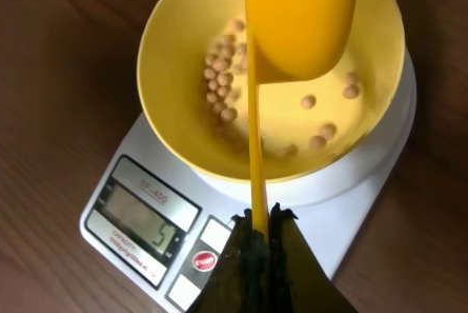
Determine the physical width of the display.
18 mm
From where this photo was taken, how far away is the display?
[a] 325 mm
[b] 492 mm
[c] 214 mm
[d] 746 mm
[c]
